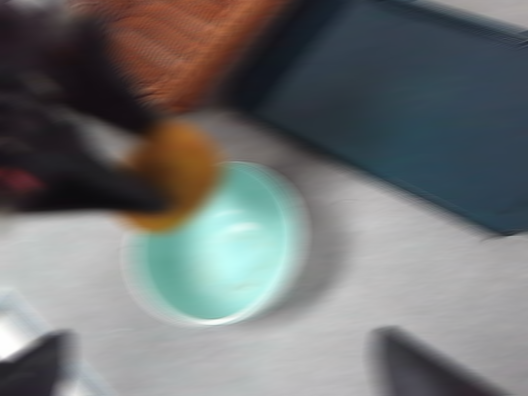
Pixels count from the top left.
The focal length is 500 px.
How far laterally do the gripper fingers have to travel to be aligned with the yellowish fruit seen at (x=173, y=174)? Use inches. left: 1.0
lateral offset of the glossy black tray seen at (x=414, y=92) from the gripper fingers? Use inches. right: 6.0
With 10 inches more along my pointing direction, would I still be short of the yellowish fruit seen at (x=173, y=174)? no
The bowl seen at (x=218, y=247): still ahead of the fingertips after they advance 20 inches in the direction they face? no
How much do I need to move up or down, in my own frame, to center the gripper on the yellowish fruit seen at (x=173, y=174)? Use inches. up: 0.1
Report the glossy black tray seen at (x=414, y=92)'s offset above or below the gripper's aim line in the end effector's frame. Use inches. up: 1.0
